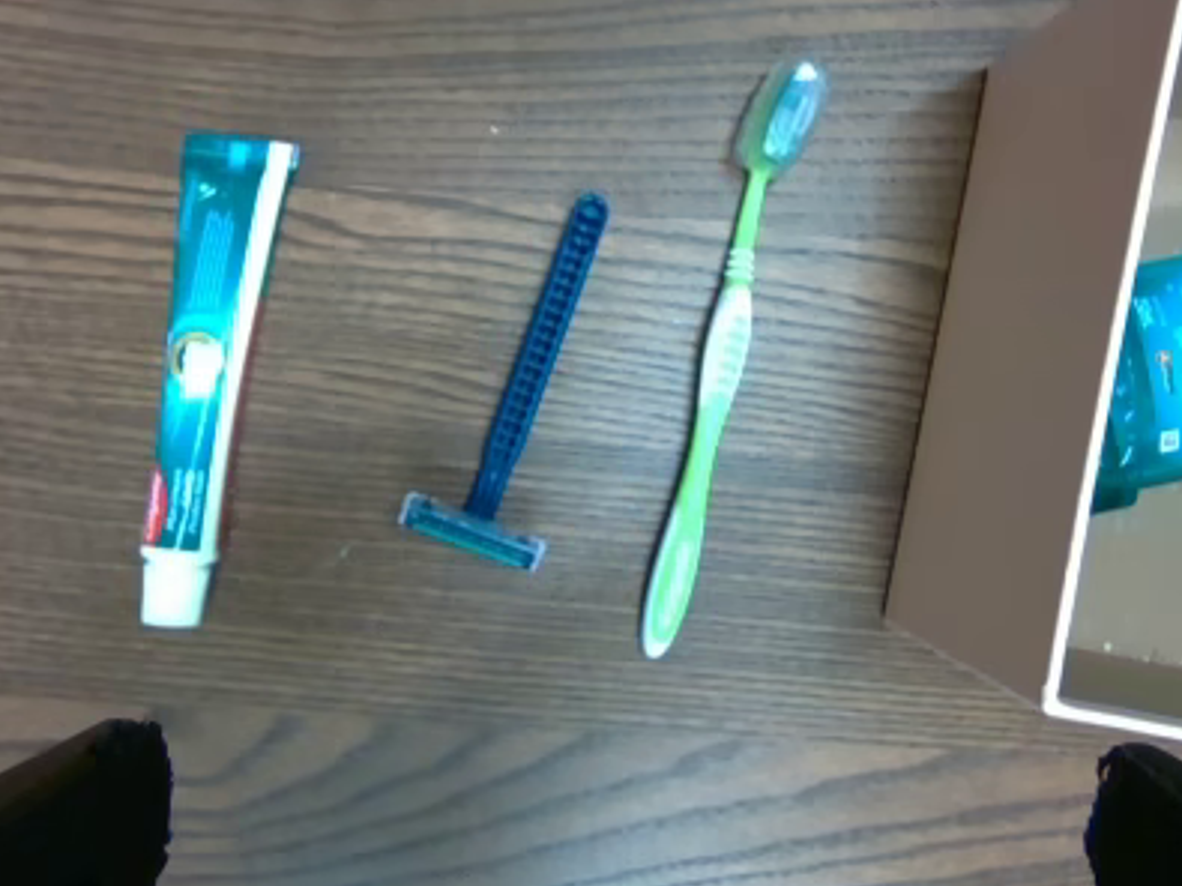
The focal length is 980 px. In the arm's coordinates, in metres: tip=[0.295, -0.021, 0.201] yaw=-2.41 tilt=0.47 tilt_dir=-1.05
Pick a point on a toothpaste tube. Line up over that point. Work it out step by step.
Toothpaste tube: pixel (240, 169)
Where the gripper would land: (552, 548)
Offset right in the image ≈ -0.093 m
Offset up in the image ≈ 0.113 m
Image right, in the arm's axes = (cos(yaw), sin(yaw)) = (cos(-2.41), sin(-2.41)) = (-0.744, -0.668)
Image up, in the arm's axes = (-sin(yaw), cos(yaw)) = (0.668, -0.744)
Move = offset right × image right + offset up × image up = -0.093 × (-0.744, -0.668) + 0.113 × (0.668, -0.744) = (0.145, -0.022) m
Goal = tip + move = (0.295, -0.021) + (0.145, -0.022) = (0.440, -0.043) m
Distance to move = √(0.145² + (-0.022)²) = 0.147 m
Lined up to begin with (within 0.02 m)? 0.147 ≥ 0.02, so no
